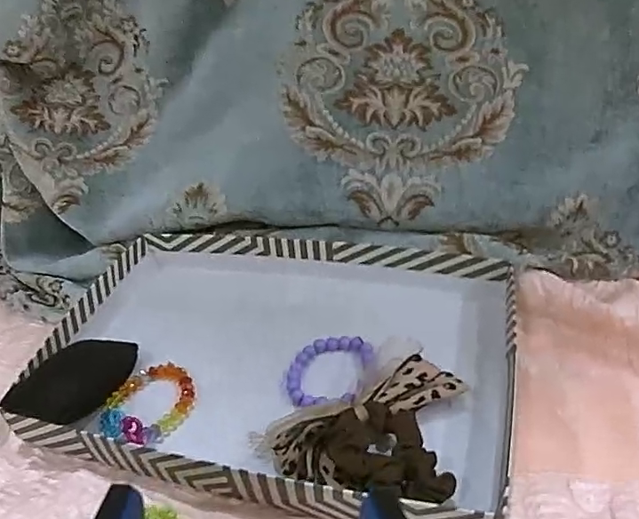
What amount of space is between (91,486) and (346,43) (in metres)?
0.400

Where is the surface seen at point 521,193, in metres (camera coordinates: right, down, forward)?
(0.171, -0.061, 0.439)

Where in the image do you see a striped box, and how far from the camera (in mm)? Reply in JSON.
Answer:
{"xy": [271, 487], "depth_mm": 262}

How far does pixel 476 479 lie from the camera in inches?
11.15

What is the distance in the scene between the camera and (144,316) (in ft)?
1.428

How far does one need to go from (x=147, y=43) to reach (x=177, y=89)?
0.054 metres

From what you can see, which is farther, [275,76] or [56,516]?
[275,76]

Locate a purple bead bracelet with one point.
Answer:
[329, 367]

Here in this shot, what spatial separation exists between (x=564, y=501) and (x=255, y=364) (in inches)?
8.98

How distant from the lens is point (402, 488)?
26.4 centimetres

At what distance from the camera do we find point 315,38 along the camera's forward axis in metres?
0.450

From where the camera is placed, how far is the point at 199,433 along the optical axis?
0.331 m

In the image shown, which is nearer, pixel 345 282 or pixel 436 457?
pixel 436 457

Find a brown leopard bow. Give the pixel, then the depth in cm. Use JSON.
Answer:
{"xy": [360, 438], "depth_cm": 28.9}

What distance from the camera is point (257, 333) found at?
407 mm

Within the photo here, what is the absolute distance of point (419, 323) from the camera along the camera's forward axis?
40.4 cm

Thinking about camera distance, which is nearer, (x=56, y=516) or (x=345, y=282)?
(x=56, y=516)

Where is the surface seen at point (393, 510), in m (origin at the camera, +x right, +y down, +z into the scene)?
(0.017, 0.052, 0.105)

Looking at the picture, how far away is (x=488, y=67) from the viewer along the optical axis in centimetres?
43.0

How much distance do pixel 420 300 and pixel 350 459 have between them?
17.6cm
